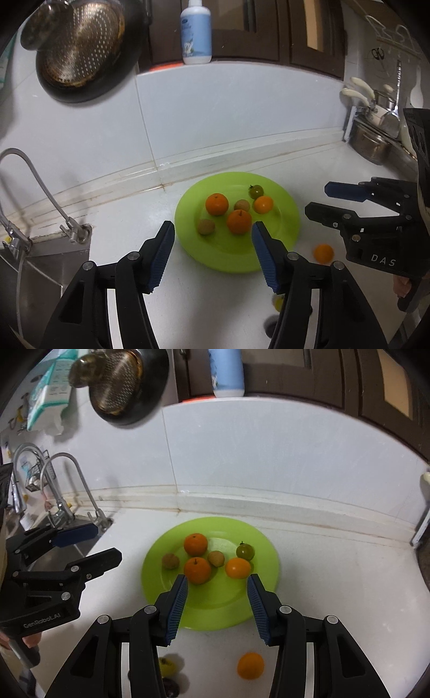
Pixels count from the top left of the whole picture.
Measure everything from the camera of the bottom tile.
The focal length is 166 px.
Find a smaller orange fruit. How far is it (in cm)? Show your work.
Pixel: (237, 568)
Edges: (224, 567), (250, 568)
Apparent span = sqrt((250 - 224)^2 + (568 - 567)^2) = 26 px
Physical span: about 3.9 cm
Distance = focal length * physical span / apparent span = 166 * 3.9 / 26 = 24.9 cm
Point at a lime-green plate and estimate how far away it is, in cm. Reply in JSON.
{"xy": [151, 563], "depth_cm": 26.1}
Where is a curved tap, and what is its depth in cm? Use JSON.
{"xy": [86, 484], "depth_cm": 30.8}
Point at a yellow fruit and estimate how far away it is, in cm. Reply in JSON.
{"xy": [166, 665], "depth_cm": 14.0}
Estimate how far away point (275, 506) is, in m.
0.33
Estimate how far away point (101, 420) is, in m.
0.27
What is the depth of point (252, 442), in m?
0.26
